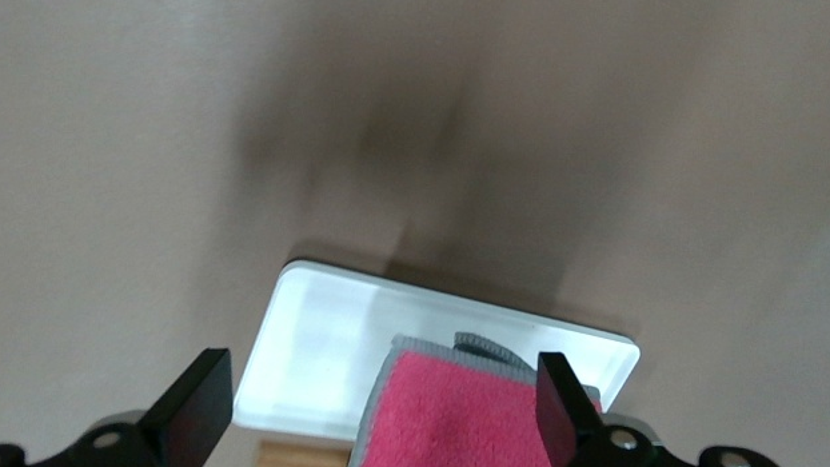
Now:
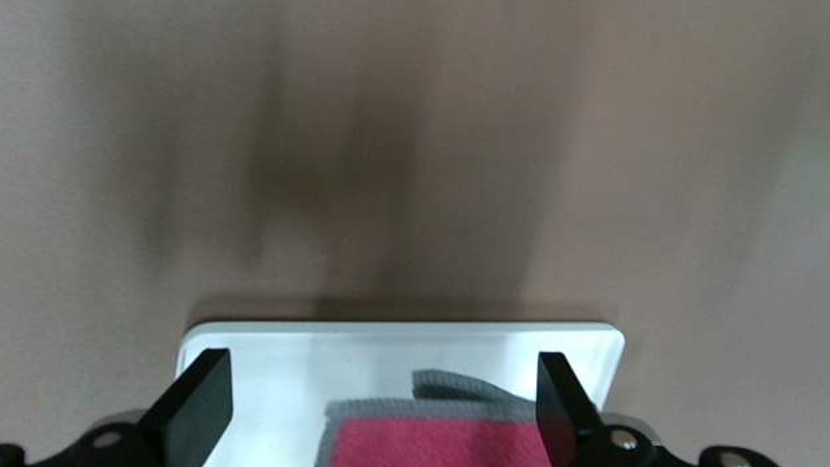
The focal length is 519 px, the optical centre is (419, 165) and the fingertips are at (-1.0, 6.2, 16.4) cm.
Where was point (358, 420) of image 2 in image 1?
[413, 353]
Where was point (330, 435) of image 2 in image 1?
[391, 358]
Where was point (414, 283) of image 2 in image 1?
[469, 266]
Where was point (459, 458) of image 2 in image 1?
[482, 401]
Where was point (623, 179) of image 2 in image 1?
[669, 216]
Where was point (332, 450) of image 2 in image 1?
[391, 370]
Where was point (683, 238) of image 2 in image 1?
[715, 278]
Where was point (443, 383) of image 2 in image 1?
[479, 345]
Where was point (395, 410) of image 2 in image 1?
[441, 354]
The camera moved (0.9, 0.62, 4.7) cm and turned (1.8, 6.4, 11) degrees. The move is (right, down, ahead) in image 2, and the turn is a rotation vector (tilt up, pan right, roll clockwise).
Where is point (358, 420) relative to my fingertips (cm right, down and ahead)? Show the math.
Same point in image 1: (413, 353)
Lens distortion: small
Without the rotation = (413, 353) rotated by (-1.8, -6.4, -11) degrees = (393, 376)
Disparity in y = 376 - 420 = -44 px
Pixels from centre = 376 - 165 = 211 px
Depth = (focal length · move down - pixels from centre · move ahead) / disparity = (519 · 0.62 - 211 · 4.7) / (-44) = (321.78 - 991.7) / (-44) = -669.92 / (-44) = 15.2 cm
Right of the camera = (x - centre x) · depth / focal length = (358 - 419) · 15.2 / 519 = -1.8 cm
Down from the camera = (y - centre y) · depth / focal length = (420 - 165) · 15.2 / 519 = 7.5 cm
From the fingertips = (right, down, depth) - fingertips = (-1.8, 7.5, 15.2) - (-1.0, 6.2, 16.4) = (-0.8, 1.3, -1.2) cm
Would the fingertips close on that exact spot? maybe
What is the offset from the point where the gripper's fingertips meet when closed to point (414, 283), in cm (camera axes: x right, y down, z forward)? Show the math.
Same point in image 1: (469, 266)
Lens distortion: small
Without the rotation = (469, 266) rotated by (-1.8, -6.4, -11) degrees = (431, 276)
Disparity in x = 431 - 414 = 17 px
Pixels from centre = 431 - 419 = 12 px
Depth = (focal length · move right - pixels from centre · move ahead) / disparity = (519 · 0.9 - 12 · 4.7) / 17 = (467.1 - 56.4) / 17 = 410.7 / 17 = 24.2 cm
Right of the camera = (x - centre x) · depth / focal length = (414 - 419) · 24.2 / 519 = -0.2 cm
Down from the camera = (y - centre y) · depth / focal length = (283 - 165) · 24.2 / 519 = 5.5 cm
From the fingertips = (right, down, depth) - fingertips = (-0.2, 5.5, 24.2) - (-1.0, 6.2, 16.4) = (0.8, -0.7, 7.8) cm
Would the fingertips close on that exact spot? no
